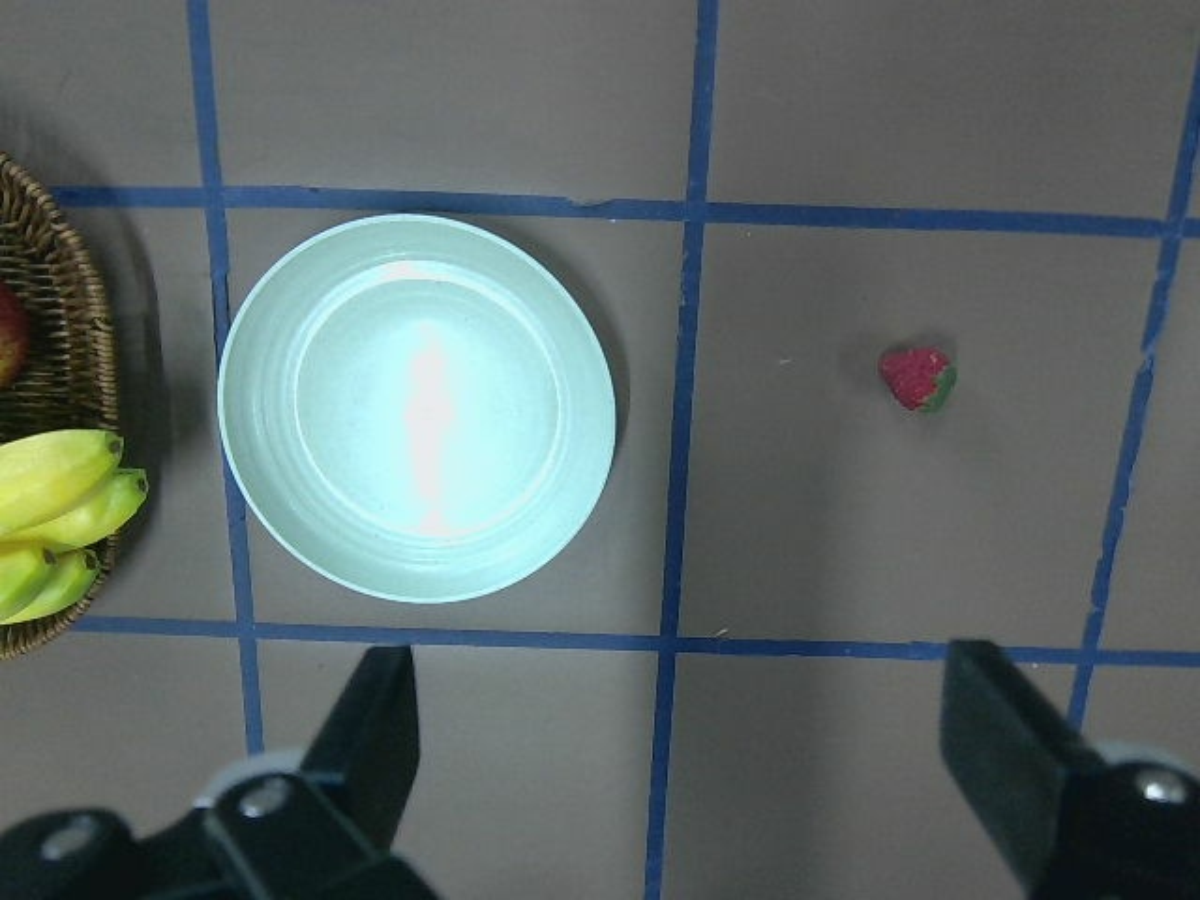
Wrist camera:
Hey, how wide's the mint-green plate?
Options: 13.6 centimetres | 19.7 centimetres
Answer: 19.7 centimetres
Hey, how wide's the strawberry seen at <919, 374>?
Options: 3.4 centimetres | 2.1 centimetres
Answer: 3.4 centimetres
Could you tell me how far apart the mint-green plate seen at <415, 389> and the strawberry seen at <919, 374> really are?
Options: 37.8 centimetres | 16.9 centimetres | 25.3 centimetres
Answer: 25.3 centimetres
